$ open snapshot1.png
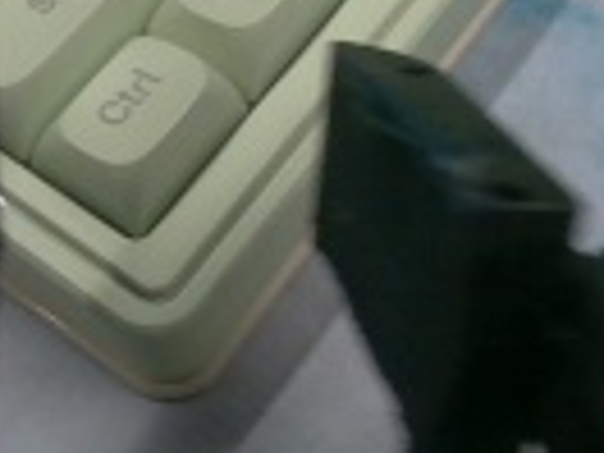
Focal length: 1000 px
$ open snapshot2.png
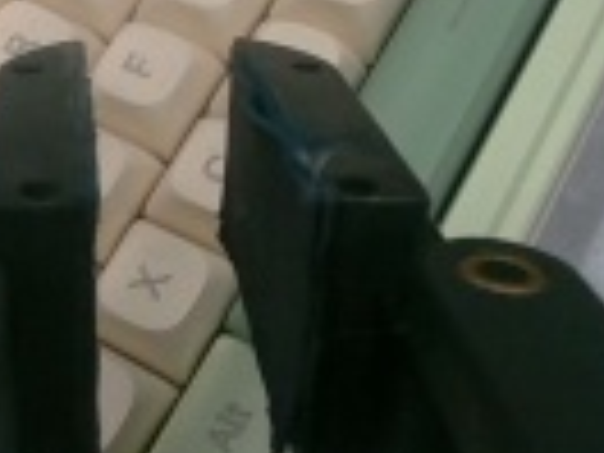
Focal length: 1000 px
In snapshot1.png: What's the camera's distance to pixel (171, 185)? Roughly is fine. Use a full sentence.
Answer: The scene depth at pixel (171, 185) is 5 inches.
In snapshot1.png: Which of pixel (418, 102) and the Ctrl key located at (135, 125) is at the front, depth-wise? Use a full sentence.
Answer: Pixel (418, 102) and the Ctrl key located at (135, 125) differ in depth, and the closer of them is pixel (418, 102).
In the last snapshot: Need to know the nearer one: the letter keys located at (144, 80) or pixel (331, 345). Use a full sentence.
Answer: Out of the letter keys located at (144, 80) and pixel (331, 345), closest to the camera is pixel (331, 345).
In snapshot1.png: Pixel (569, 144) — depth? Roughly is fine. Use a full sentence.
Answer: Seen from the camera, pixel (569, 144) lies at a depth of 6 inches.
